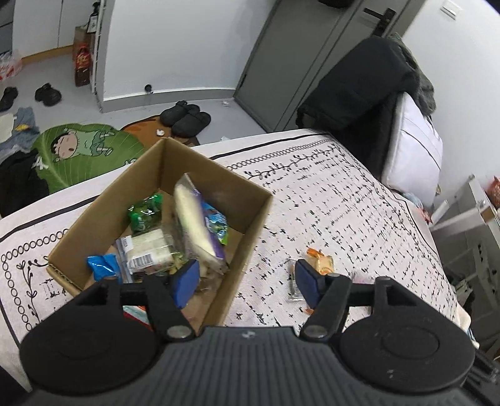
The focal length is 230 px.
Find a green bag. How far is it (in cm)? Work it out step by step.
Location: (145, 214)
Opposite edges: (143, 199), (150, 230)
Size in the image = sqrt((150 - 143)**2 + (230 - 199)**2) = 32 px
Real size ~ 3.6 cm
Distance from the camera = focal length * real size / size in the image = 230 * 3.6 / 32 = 25.9 cm
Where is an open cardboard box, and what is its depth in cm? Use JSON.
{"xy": [212, 178], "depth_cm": 27.3}
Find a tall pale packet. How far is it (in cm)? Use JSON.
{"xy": [194, 225], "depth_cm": 23.3}
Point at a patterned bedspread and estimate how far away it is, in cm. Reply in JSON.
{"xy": [328, 200], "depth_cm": 43.2}
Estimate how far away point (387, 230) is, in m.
0.456
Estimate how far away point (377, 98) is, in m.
0.465
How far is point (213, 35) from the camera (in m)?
1.023
